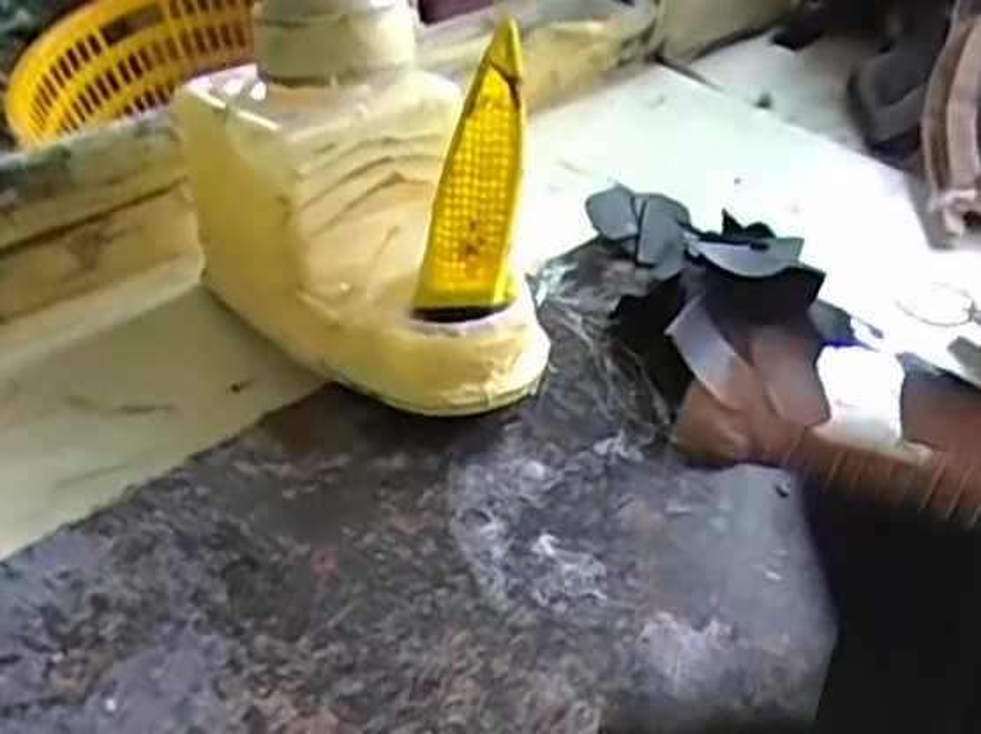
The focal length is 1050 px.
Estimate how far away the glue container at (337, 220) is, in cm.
47.4
